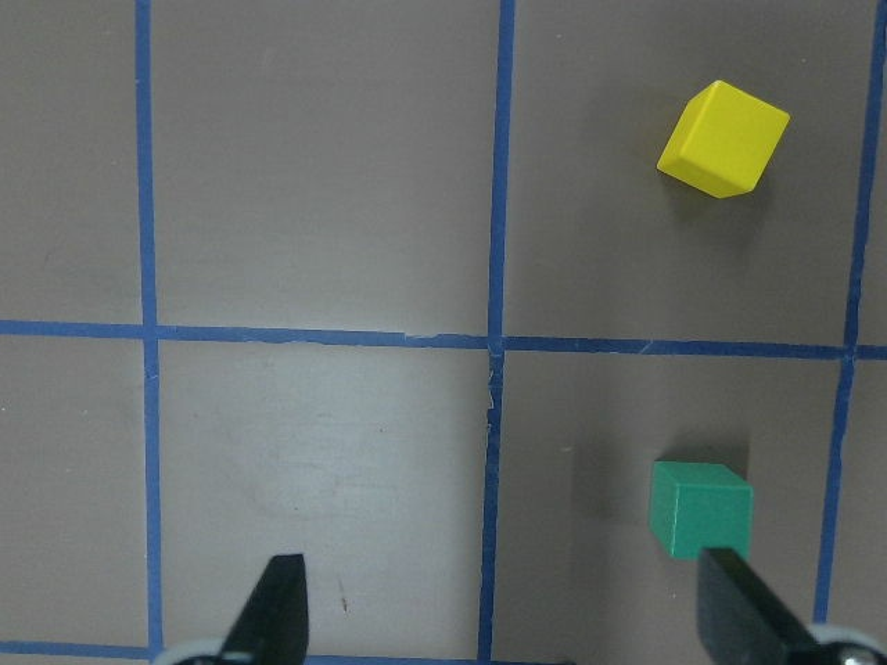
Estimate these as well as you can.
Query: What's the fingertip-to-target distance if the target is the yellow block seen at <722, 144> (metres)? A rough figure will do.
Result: 0.31
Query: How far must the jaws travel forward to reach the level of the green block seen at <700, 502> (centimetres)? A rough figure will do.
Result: 24
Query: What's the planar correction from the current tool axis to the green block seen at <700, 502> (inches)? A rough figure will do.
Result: right 6 and down 3
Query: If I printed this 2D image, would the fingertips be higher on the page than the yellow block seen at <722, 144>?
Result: no
